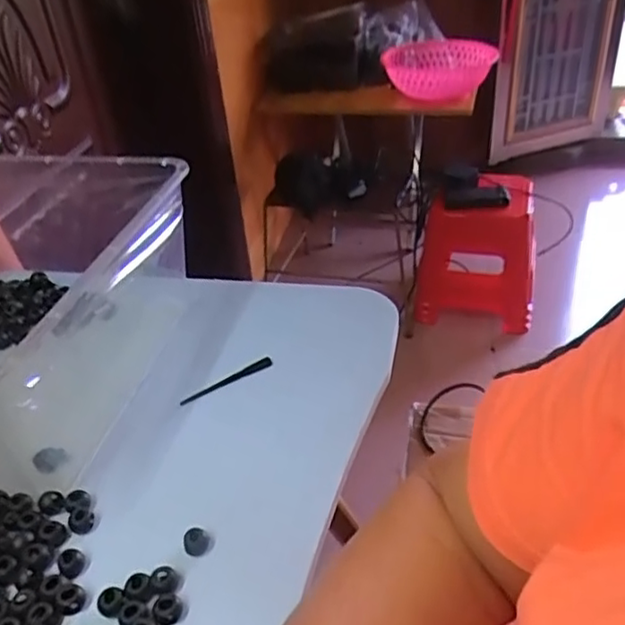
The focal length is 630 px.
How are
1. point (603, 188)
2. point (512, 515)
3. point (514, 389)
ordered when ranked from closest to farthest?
point (512, 515) → point (514, 389) → point (603, 188)

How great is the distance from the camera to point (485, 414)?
0.290 metres

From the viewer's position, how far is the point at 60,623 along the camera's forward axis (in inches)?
15.58

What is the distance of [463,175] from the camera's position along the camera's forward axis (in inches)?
66.15

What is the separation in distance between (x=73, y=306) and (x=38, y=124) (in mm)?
758

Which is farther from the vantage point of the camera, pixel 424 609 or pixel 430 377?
pixel 430 377

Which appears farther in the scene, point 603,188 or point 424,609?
point 603,188

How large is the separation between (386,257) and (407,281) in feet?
0.385

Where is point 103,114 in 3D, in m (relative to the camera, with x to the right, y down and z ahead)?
(-0.498, -0.473, 1.512)

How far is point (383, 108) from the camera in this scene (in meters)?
2.175

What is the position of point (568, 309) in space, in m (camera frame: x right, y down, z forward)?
(0.860, -0.011, 2.134)

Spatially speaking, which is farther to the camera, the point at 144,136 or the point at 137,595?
the point at 144,136

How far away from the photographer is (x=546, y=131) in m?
2.423

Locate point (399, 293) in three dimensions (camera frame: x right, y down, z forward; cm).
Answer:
(25.9, -5.7, 188.0)

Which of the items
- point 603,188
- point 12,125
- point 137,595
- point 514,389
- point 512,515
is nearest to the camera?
point 512,515

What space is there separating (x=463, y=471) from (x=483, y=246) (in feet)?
4.539

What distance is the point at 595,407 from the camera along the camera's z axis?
223 millimetres

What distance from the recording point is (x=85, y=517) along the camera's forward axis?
0.449 m

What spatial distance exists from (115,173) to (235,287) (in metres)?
0.164

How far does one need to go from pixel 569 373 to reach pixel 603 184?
2496 mm

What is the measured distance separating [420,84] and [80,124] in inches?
47.74

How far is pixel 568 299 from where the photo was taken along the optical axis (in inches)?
83.41

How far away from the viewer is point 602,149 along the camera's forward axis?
2.467m
